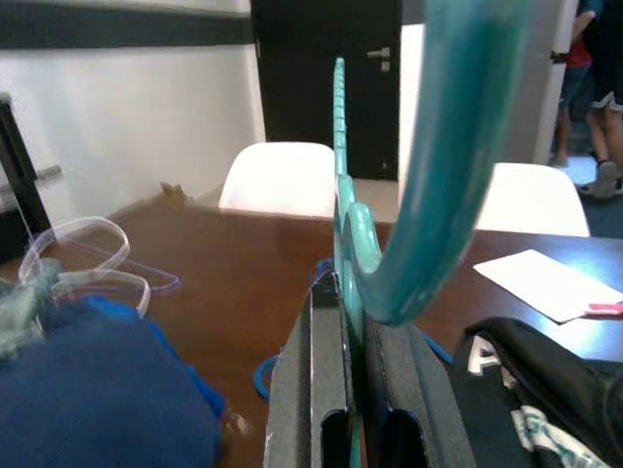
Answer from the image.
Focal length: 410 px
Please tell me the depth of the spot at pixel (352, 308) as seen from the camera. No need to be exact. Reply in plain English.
Maybe 9 centimetres.

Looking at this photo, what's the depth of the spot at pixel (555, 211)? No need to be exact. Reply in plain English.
Roughly 71 centimetres from the viewpoint.

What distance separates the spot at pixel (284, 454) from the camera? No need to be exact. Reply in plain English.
Around 6 centimetres.

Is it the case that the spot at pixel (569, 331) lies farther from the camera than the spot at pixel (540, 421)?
yes

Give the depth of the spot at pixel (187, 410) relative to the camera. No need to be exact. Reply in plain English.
It's 23 centimetres away.

